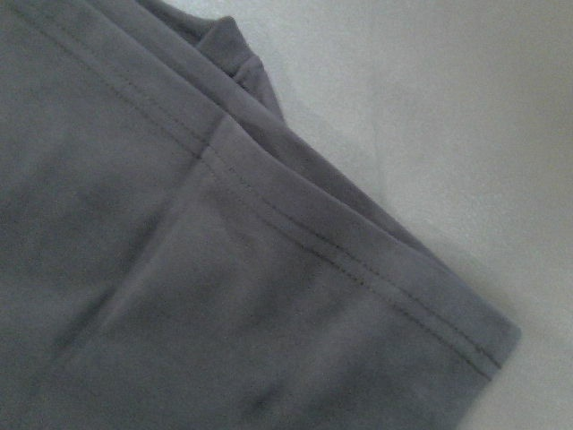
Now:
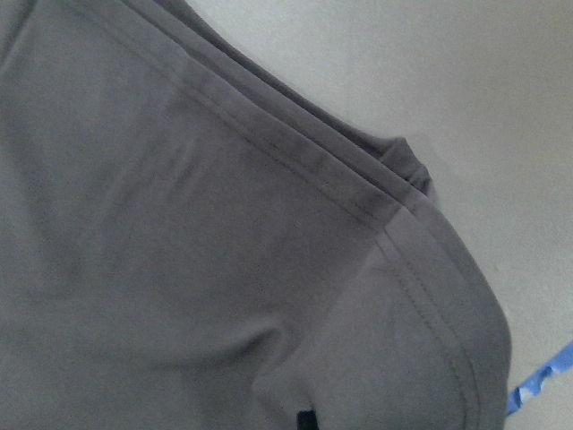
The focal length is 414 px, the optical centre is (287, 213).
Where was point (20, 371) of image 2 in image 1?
out of view
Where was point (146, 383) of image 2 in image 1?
out of view
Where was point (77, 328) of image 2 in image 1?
out of view
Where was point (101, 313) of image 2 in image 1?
out of view
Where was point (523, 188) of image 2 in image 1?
out of view
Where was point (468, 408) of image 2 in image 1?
out of view
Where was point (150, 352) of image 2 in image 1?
out of view
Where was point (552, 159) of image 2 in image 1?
out of view
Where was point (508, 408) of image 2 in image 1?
out of view
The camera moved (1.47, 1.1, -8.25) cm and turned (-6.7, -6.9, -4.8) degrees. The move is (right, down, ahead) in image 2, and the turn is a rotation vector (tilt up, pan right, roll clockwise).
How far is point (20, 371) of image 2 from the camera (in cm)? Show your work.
In image 1: out of view, so can't triangulate
Depth by eye ≈ 27.3 cm
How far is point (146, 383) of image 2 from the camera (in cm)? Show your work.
In image 1: out of view, so can't triangulate
Depth by eye ≈ 26.1 cm
